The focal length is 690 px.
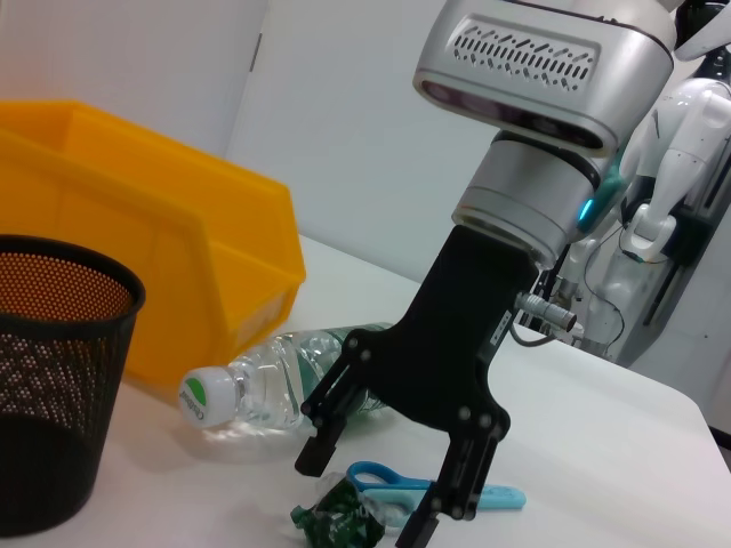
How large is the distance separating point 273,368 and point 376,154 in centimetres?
44.4

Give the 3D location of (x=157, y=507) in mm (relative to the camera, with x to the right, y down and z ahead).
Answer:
(-97, 111, 338)

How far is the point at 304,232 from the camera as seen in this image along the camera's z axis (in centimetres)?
84.5

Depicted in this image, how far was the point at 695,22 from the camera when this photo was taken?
1.81 m

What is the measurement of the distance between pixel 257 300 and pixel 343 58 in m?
0.43

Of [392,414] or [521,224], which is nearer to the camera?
[521,224]

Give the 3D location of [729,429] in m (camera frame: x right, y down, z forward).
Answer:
(1.127, 0.464, 2.132)

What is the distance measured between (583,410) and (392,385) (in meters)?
0.37

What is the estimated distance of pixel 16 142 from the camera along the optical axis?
40.1 centimetres

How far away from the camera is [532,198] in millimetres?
304

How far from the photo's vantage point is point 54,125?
0.52 m

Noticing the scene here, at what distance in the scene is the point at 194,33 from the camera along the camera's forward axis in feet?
2.19

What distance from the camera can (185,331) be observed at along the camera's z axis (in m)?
0.41

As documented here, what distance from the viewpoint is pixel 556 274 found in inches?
92.78

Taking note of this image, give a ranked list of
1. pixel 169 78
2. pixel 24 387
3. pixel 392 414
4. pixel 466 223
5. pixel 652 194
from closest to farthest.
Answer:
pixel 24 387, pixel 466 223, pixel 392 414, pixel 169 78, pixel 652 194

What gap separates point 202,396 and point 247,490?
0.181 feet

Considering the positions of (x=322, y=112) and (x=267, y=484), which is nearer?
(x=267, y=484)

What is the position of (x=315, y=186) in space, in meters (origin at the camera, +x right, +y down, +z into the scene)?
(-0.050, -0.108, 0.828)

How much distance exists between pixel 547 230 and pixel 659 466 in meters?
0.36

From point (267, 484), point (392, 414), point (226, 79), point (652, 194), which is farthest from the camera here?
point (652, 194)

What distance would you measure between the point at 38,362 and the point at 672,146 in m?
1.73

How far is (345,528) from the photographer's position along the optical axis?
33.0 cm

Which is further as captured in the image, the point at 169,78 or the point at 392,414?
the point at 169,78
